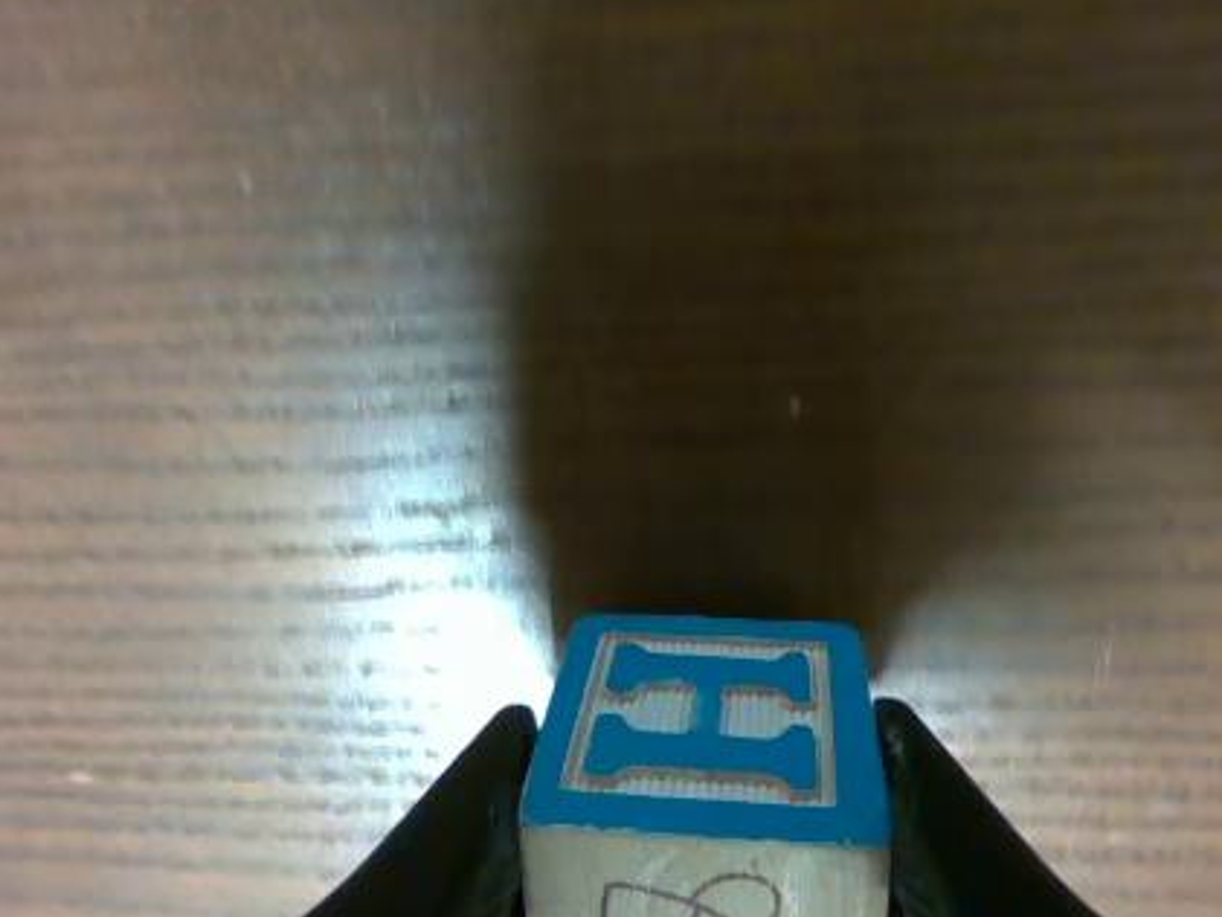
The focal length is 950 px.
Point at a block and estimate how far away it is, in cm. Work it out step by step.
Pixel: (706, 805)
Opposite edges: (523, 790), (883, 790)
Apparent size = 883 - 523 = 360 px
True size ≈ 2.9 cm
Distance = focal length · true size / apparent size = 950 · 2.9 / 360 = 7.7 cm
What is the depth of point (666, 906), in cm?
7.4
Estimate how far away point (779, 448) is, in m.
0.097
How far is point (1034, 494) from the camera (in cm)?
9.7
